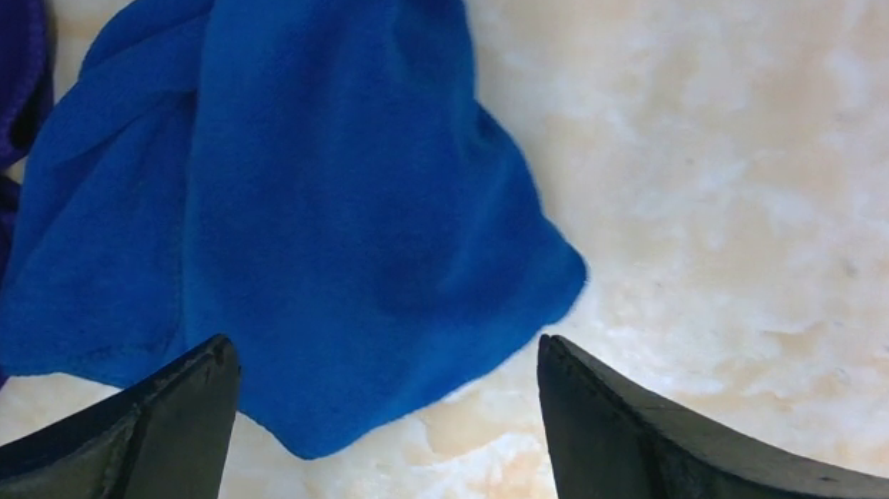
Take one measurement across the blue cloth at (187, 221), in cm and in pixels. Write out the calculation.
Actual size ≈ 18.7 cm
Endpoints: (8, 267), (511, 138)
Apparent size = sqrt((511 - 8)^2 + (267 - 138)^2) = 519 px
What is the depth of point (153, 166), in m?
0.215
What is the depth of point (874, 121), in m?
0.248
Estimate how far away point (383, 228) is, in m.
0.191
